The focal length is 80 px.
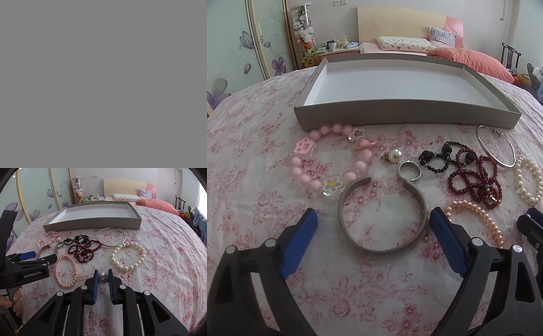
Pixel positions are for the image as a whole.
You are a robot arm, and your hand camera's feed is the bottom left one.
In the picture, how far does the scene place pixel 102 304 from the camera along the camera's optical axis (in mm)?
96

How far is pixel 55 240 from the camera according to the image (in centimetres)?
20.3

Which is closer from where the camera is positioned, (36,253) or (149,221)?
(36,253)

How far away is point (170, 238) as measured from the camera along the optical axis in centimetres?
17.8

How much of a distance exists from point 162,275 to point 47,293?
0.707 feet

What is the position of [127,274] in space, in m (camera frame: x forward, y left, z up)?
(0.125, -0.040, -0.038)

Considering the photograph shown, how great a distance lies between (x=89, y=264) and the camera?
0.470ft

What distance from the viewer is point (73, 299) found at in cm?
5.4

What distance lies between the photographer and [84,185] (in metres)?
1.540

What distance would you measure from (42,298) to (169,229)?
0.413 metres

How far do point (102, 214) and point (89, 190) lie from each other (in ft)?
6.841

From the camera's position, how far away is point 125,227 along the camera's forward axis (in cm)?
20.7

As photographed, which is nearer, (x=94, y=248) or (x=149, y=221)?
(x=94, y=248)

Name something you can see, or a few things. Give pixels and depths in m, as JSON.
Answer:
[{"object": "floral bedspread", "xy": [162, 258], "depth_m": 0.137}, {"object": "grey pearl earring", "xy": [102, 276], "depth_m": 0.117}]

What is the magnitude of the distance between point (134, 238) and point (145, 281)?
109 mm

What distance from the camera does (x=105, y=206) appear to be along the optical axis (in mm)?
342

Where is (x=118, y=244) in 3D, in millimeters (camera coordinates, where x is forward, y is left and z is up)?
(173, -34, 17)

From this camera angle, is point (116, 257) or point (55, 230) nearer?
point (116, 257)
